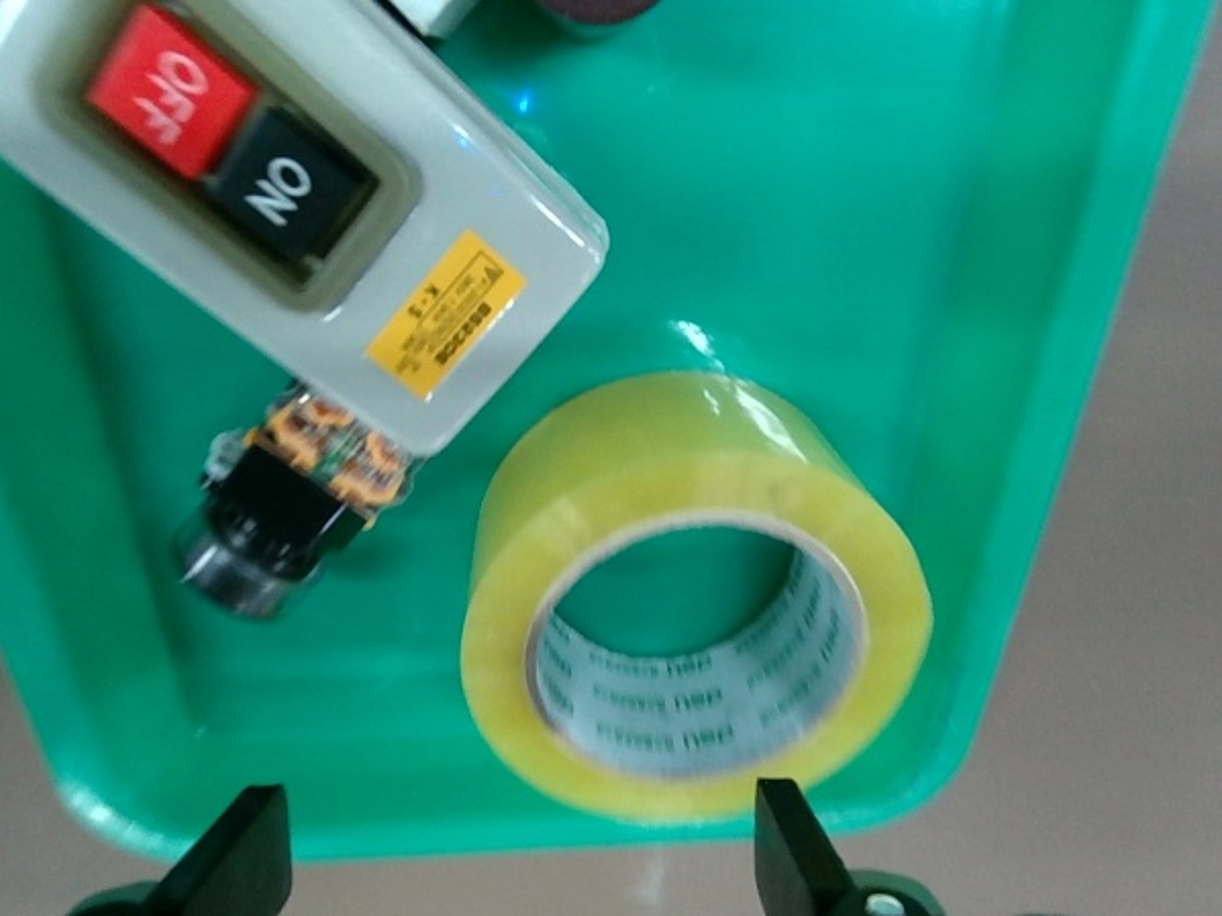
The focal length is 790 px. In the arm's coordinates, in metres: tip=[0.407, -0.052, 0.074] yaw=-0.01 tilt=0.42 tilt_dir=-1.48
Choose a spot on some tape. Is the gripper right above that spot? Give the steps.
Tape: pixel (662, 735)
Where the gripper would land: (526, 700)
Error right in the image: about 0.035 m
Error up in the image: about -0.030 m
Image right, in the arm's axes = (cos(yaw), sin(yaw)) = (cos(-0.01), sin(-0.01)) = (1.000, -0.010)
Image up, in the arm's axes = (-sin(yaw), cos(yaw)) = (0.010, 1.000)
Move = error right * image right + error up * image up = 0.035 * (1.000, -0.010) + (-0.030) * (0.010, 1.000) = (0.035, -0.030) m
Target = tip + move = (0.407, -0.052) + (0.035, -0.030) = (0.442, -0.082) m
Length of the move = sqrt(0.035^2 + (-0.030)^2) = 0.046 m
Lined up (within 0.02 m)? 0.046 >= 0.02, so no
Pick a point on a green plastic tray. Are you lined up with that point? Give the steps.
Green plastic tray: pixel (870, 205)
Where the gripper would land: (526, 700)
Error right in the image: about 0.085 m
Error up in the image: about 0.104 m
Image right, in the arm's axes = (cos(yaw), sin(yaw)) = (cos(-0.01), sin(-0.01)) = (1.000, -0.010)
Image up, in the arm's axes = (-sin(yaw), cos(yaw)) = (0.010, 1.000)
Move = error right * image right + error up * image up = 0.085 * (1.000, -0.010) + 0.104 * (0.010, 1.000) = (0.086, 0.103) m
Target = tip + move = (0.407, -0.052) + (0.086, 0.103) = (0.493, 0.051) m
Length of the move = sqrt(0.086^2 + 0.103^2) = 0.134 m
Lined up (within 0.02 m)? 0.134 >= 0.02, so no
